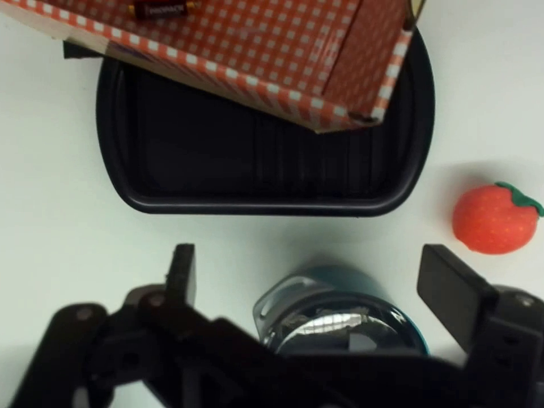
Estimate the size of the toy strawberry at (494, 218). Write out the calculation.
Actual size ≈ 5.3 cm
Edges: (473, 251), (515, 187)
Apparent size = √((515 - 473)² + (251 - 187)²) = 77 px
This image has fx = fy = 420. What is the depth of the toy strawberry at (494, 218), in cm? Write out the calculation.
Distance = focal length × actual size / apparent size = 420 × 5.3 / 77 = 28.9 cm
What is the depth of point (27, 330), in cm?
40.7
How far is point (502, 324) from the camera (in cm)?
9.7
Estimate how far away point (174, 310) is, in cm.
11.2
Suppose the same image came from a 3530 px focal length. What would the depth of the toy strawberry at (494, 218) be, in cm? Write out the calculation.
Distance = focal length × actual size / apparent size = 3530 × 5.3 / 77 = 243.0 cm
